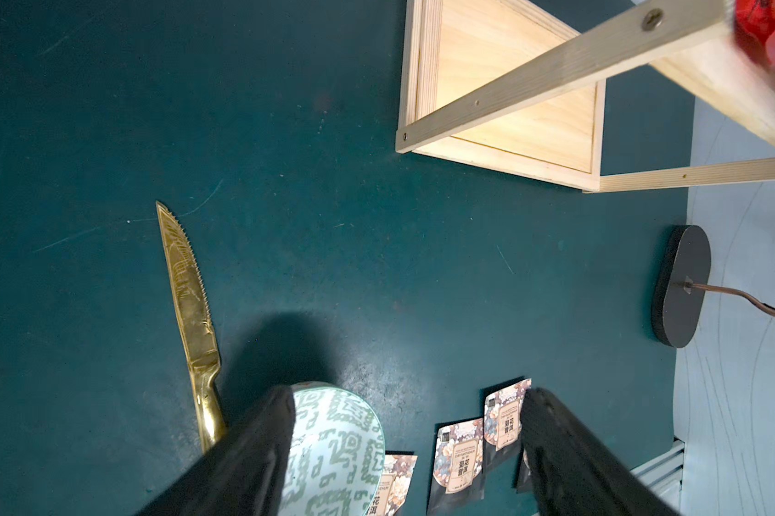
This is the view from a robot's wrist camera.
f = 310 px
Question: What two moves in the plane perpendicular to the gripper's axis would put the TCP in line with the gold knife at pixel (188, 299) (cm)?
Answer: Left by 15.6 centimeters, down by 5.0 centimeters

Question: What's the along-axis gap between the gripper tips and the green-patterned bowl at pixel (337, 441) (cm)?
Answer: About 9.3 centimeters

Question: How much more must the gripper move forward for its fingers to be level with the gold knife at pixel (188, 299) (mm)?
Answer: About 112 millimeters

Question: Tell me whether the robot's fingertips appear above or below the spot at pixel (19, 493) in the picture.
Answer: Above

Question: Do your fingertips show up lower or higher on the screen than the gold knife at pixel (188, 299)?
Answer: Lower

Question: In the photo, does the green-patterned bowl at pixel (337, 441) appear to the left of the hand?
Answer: Yes

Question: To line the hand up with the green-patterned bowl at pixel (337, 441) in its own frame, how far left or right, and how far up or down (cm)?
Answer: Left by 6.0 centimeters, down by 17.4 centimeters

